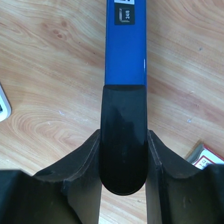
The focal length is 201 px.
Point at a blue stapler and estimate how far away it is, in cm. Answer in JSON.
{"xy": [125, 46], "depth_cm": 12.7}
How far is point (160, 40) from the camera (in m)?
0.173
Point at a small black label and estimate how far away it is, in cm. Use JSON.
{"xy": [124, 15], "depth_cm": 12.8}
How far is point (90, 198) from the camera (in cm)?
10.1
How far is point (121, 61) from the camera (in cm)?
12.6
